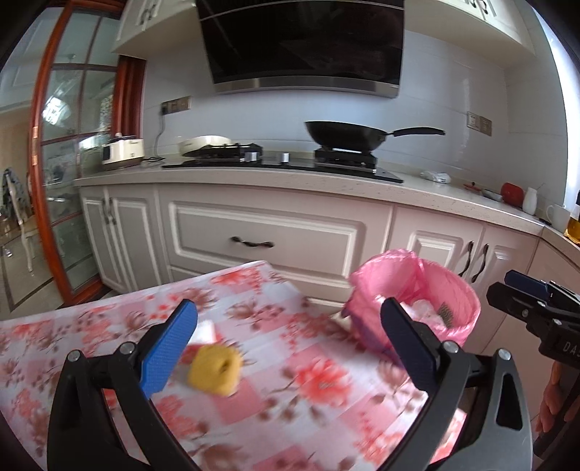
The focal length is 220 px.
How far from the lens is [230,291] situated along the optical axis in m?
0.41

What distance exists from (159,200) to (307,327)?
656 millimetres

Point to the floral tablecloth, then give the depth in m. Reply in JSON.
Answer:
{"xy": [307, 408], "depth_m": 0.206}

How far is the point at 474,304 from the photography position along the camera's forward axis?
26.8 centimetres

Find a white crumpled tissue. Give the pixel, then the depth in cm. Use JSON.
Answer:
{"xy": [202, 329], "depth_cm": 27.8}

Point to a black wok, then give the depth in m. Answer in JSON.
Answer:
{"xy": [344, 136], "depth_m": 0.653}

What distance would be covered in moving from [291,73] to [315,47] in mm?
169

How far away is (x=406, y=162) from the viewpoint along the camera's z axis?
944 millimetres

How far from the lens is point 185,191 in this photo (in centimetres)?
64.0

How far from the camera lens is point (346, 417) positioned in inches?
7.54

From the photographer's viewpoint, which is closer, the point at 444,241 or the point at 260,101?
the point at 444,241

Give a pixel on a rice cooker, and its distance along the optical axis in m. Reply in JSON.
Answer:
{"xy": [121, 152], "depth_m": 0.951}

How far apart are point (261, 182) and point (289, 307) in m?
0.32

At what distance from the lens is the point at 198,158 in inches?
32.04

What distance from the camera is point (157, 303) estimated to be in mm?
352

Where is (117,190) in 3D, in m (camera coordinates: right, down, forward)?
(-0.723, -0.204, 0.728)

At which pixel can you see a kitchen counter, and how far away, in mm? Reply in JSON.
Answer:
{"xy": [254, 177], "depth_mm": 543}

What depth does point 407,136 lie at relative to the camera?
893 millimetres

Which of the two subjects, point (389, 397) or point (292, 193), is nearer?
point (389, 397)

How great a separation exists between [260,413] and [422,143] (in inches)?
46.33

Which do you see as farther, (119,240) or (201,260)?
(119,240)

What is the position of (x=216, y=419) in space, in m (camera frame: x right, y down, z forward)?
(-0.081, 0.205, 0.181)
